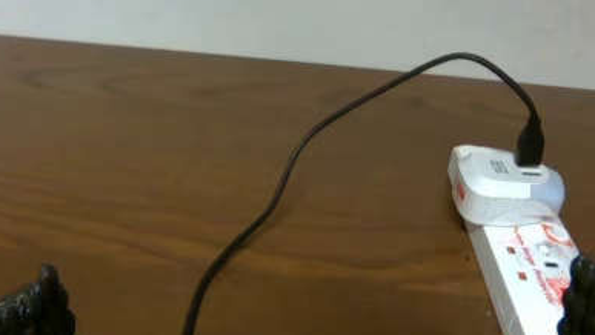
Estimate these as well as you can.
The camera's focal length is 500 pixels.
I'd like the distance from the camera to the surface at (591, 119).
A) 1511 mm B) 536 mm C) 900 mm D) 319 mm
B
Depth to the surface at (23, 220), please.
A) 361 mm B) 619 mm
A
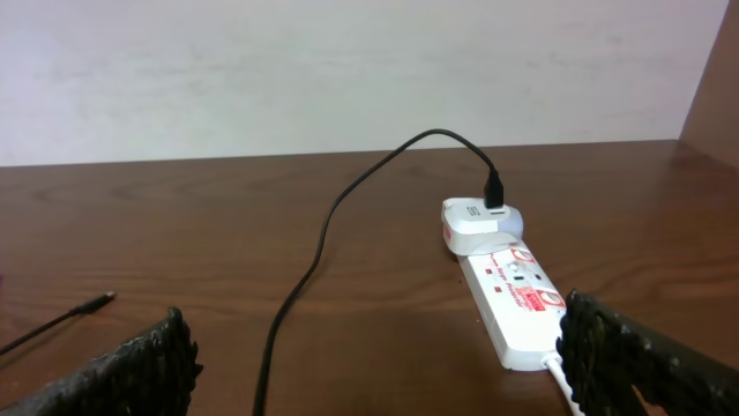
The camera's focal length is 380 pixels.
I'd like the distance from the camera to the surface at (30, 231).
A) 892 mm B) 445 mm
B
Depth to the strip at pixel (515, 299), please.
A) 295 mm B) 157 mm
A
